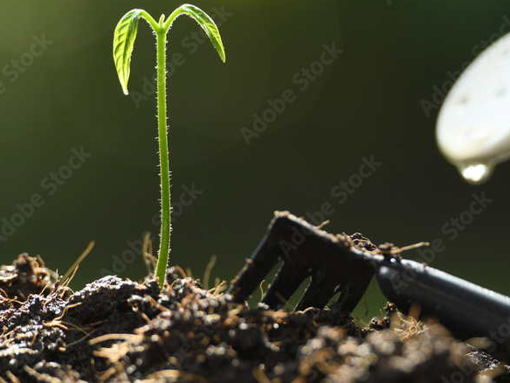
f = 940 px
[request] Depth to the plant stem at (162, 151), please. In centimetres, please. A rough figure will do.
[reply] ~29 centimetres
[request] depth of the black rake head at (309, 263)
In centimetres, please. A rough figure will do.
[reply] ~28 centimetres
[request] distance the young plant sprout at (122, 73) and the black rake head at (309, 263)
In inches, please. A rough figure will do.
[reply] ~3 inches
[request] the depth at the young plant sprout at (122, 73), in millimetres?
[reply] ~275 millimetres
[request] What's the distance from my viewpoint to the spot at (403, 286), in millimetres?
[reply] ~261 millimetres
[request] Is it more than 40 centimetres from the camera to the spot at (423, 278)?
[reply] no
